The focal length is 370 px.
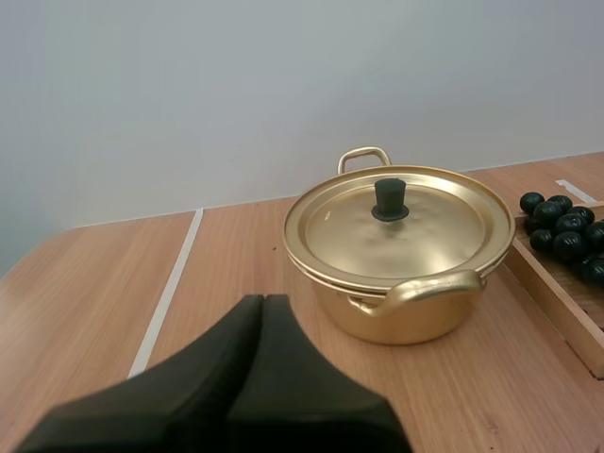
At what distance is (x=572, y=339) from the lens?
0.810 feet

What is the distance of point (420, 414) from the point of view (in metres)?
0.224

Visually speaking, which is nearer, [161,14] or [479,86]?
[161,14]

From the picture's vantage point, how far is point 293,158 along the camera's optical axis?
1.550 ft

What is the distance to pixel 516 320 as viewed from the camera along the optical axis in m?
0.274

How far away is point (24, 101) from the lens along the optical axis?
1.364 ft

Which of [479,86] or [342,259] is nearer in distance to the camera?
[342,259]

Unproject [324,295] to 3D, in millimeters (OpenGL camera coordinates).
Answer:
(11, -51, -265)

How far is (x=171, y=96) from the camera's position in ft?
1.384

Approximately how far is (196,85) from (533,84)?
39.9 cm

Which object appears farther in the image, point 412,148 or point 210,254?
point 412,148

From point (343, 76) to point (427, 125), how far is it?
123 millimetres

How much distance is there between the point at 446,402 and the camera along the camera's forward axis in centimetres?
22.8

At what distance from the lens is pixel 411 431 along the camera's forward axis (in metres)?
0.216

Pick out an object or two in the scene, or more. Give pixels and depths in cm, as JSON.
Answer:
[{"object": "pot", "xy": [415, 320], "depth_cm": 23.8}, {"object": "lid", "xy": [429, 236], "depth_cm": 25.5}, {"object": "knob", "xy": [389, 200], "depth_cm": 26.8}]

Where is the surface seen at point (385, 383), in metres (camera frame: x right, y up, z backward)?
(0.052, -0.106, -0.246)

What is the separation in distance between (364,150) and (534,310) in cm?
20.0

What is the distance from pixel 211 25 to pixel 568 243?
15.32 inches
